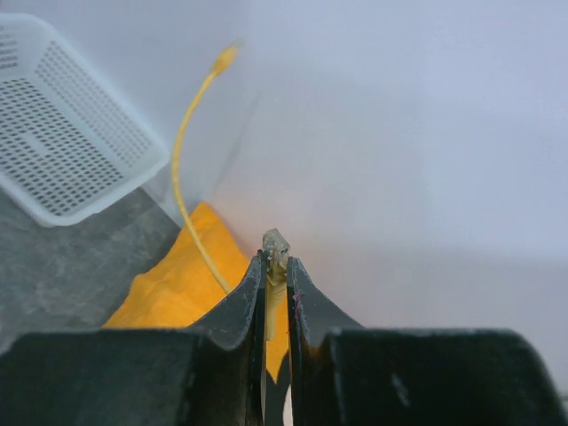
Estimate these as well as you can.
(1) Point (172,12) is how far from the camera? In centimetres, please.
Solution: ~51.4 centimeters
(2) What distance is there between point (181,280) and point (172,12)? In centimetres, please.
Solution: ~40.3 centimeters
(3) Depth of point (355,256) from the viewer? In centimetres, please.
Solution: ~61.1 centimeters
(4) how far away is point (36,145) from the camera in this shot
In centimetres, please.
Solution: ~60.9 centimeters
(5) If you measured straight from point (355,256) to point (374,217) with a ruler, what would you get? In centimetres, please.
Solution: ~9.1 centimeters
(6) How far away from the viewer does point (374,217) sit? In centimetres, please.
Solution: ~55.5 centimeters
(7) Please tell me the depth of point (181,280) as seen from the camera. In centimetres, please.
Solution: ~53.5 centimeters
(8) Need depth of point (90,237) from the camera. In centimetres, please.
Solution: ~59.8 centimeters
